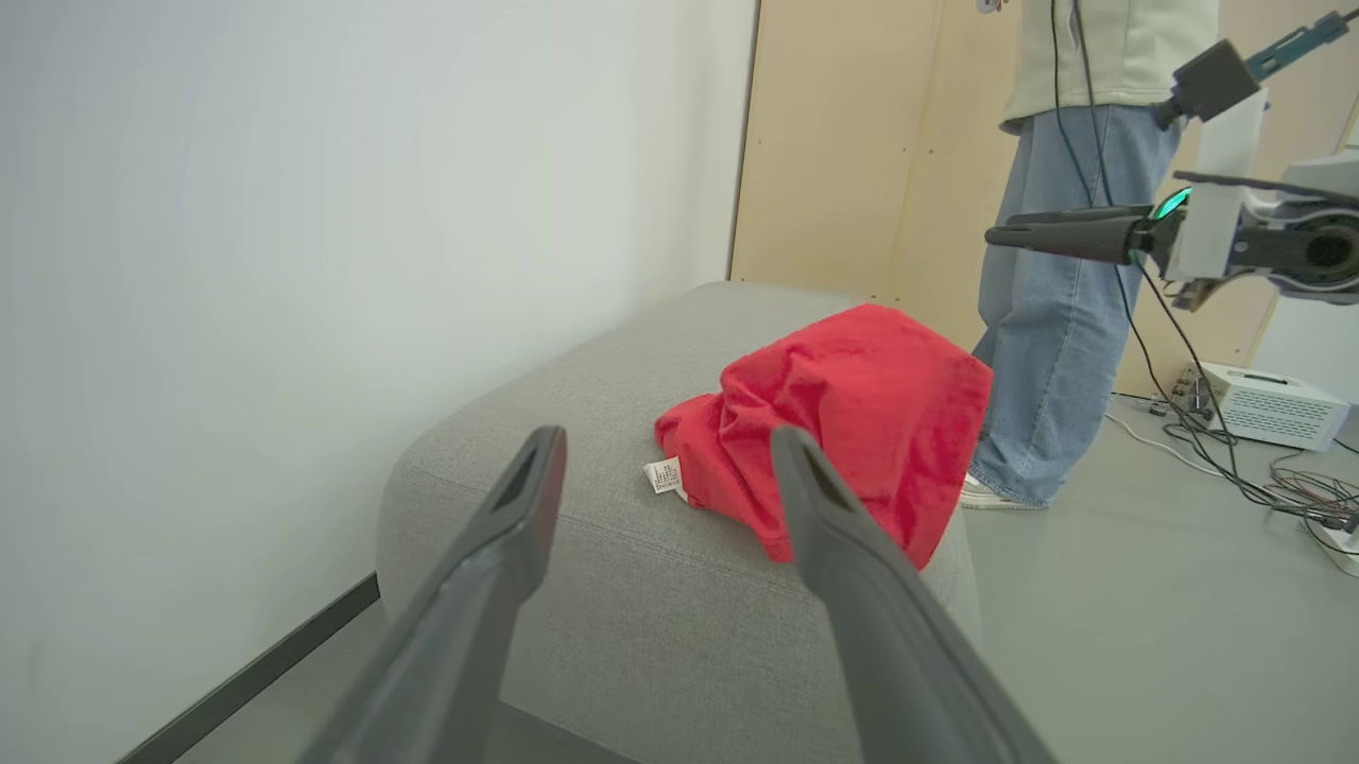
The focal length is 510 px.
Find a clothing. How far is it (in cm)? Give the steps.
Location: (871, 402)
Endpoints: (724, 369), (955, 507)
Span in the image = sqrt((955 - 724)^2 + (507 - 369)^2) = 269 px
Actual span ≈ 21.3 cm
Distance = focal length * actual span / span in the image = 510 * 21.3 / 269 = 40.4 cm
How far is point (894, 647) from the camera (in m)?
0.063
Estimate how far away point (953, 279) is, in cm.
188.0
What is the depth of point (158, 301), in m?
0.461
